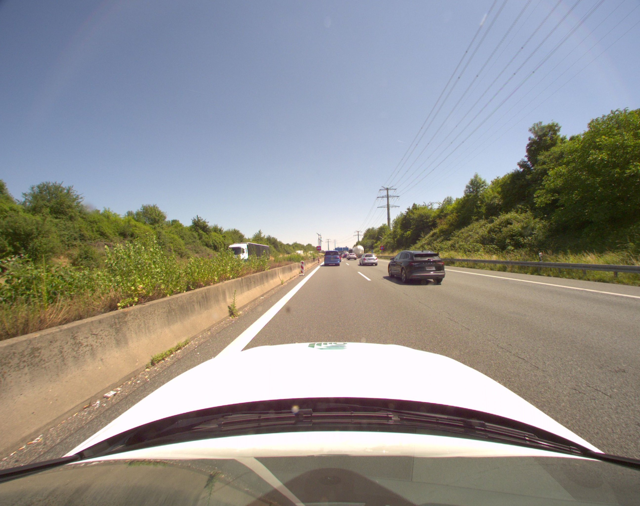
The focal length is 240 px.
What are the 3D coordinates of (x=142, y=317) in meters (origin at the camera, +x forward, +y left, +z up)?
(3.41, 2.59, -0.93)

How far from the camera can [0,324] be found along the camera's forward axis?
8.38 ft

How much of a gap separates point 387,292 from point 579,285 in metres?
8.19

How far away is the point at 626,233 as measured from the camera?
14.4 m

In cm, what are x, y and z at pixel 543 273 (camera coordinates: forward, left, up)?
(1436, -1313, -132)

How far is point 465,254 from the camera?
25.9 m

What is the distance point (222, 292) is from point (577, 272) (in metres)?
17.3

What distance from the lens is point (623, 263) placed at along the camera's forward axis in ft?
36.2

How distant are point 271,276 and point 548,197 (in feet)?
75.0

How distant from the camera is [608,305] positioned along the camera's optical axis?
21.0 feet

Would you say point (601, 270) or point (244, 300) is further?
point (601, 270)

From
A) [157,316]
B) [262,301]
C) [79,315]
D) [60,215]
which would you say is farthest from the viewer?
[60,215]

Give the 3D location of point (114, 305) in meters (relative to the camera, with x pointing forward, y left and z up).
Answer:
(3.31, 2.91, -0.74)

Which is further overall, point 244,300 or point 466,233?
point 466,233

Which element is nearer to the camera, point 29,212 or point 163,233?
point 29,212

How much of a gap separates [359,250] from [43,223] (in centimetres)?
6084

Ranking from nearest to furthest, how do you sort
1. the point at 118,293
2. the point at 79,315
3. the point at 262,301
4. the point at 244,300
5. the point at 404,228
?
the point at 79,315 → the point at 118,293 → the point at 244,300 → the point at 262,301 → the point at 404,228

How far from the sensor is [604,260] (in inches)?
512

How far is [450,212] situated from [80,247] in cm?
5571

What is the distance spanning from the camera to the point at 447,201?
5496 centimetres

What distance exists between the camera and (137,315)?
333cm

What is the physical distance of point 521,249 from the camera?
791 inches

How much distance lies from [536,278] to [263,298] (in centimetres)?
1389
